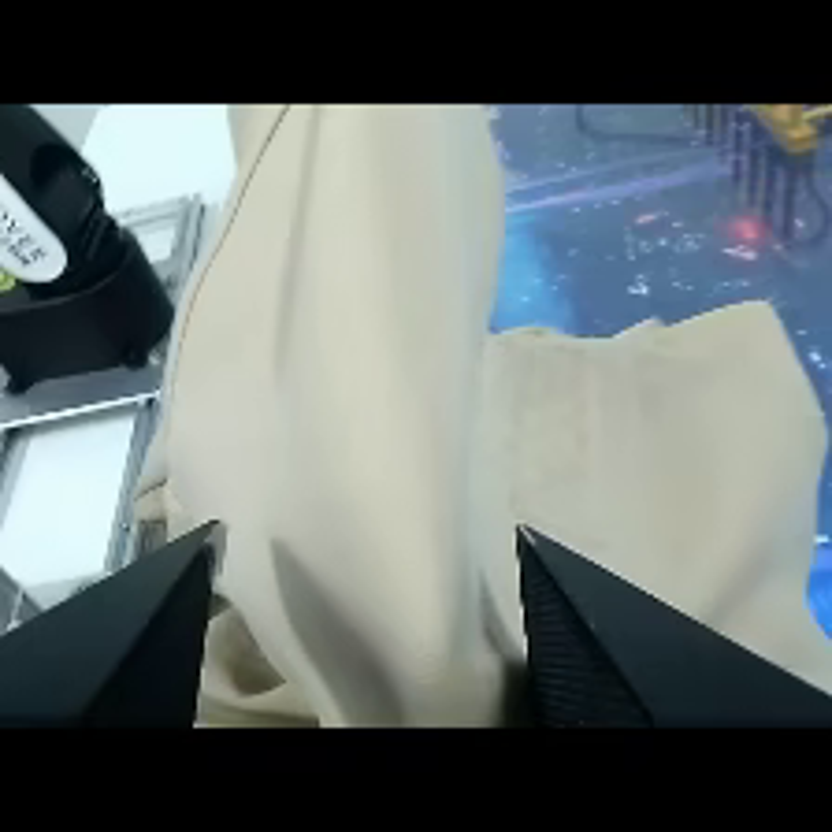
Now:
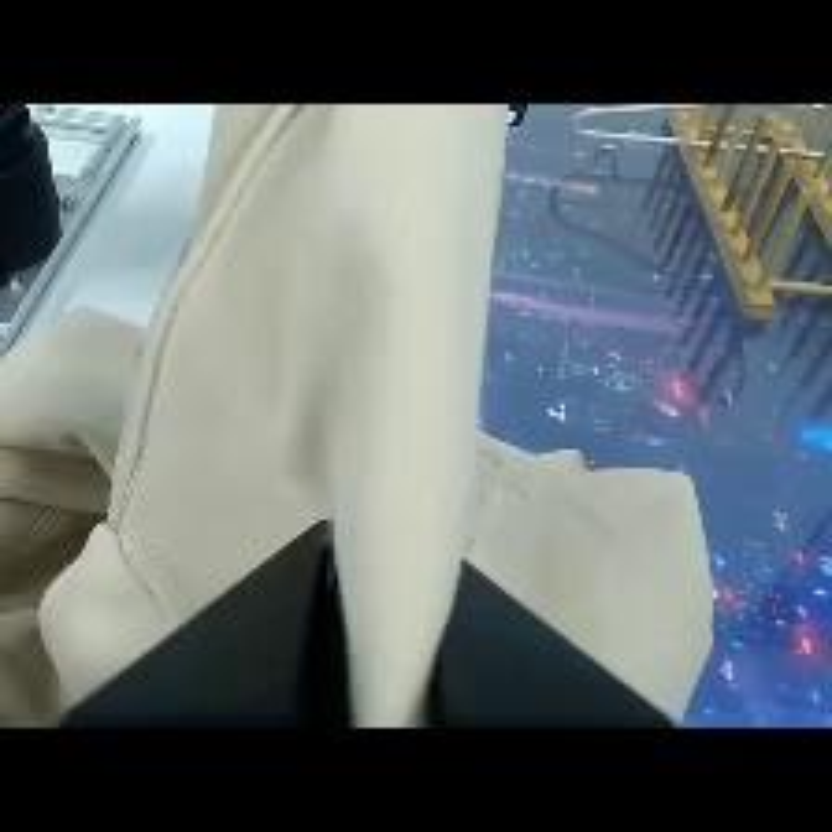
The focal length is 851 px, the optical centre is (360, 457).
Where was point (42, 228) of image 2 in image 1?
[157, 307]
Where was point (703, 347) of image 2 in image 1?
[761, 183]
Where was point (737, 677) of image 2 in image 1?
out of view
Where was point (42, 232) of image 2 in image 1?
[158, 310]
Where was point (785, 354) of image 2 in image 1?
out of view
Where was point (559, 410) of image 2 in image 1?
[638, 286]
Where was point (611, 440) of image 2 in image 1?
[696, 296]
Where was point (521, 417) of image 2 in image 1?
[608, 307]
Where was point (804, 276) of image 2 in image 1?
out of view
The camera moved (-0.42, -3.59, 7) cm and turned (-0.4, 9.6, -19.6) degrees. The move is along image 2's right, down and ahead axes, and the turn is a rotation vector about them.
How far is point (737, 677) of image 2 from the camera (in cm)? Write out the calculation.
Same point in image 1: out of view, so can't triangulate
Estimated depth ≈ 42.5 cm
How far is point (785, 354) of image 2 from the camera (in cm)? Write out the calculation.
Same point in image 1: out of view, so can't triangulate
Estimated depth ≈ 61.3 cm
